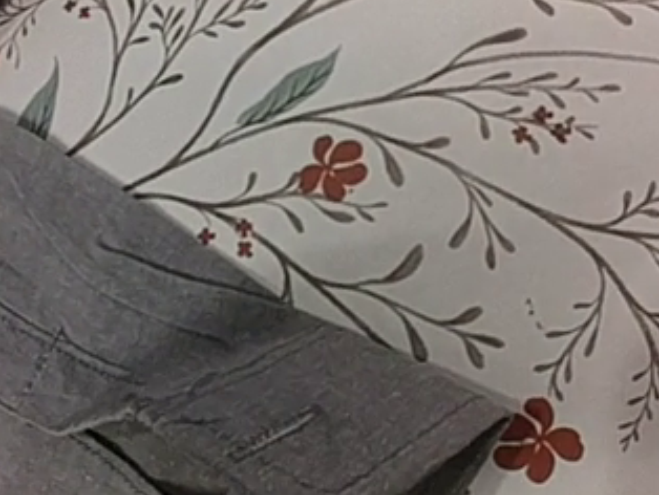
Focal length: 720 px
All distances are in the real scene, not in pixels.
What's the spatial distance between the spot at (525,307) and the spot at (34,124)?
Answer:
14.1 cm
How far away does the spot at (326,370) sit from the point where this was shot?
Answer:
15.4 cm
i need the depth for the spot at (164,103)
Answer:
17.8 cm
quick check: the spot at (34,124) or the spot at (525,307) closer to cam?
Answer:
the spot at (525,307)
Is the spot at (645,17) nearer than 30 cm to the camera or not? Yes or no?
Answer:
yes
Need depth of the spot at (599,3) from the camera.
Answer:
14.9 cm
